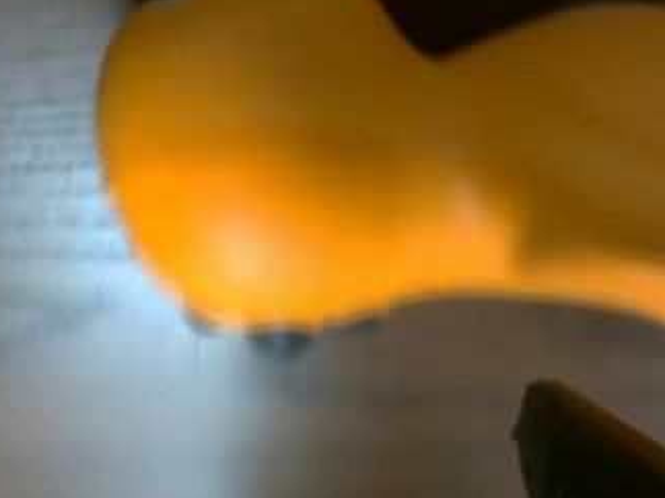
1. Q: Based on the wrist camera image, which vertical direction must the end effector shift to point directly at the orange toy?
up
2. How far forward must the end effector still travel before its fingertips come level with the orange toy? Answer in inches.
1
